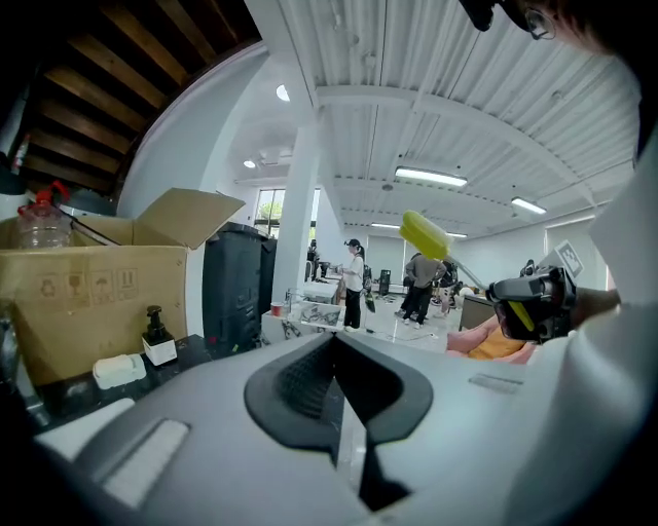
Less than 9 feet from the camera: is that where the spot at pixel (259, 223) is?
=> no
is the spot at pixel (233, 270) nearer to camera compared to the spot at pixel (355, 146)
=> yes
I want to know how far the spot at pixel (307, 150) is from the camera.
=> Measured from the camera, the spot at pixel (307, 150) is 4.5 feet away.
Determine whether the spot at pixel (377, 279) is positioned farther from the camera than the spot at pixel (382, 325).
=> yes
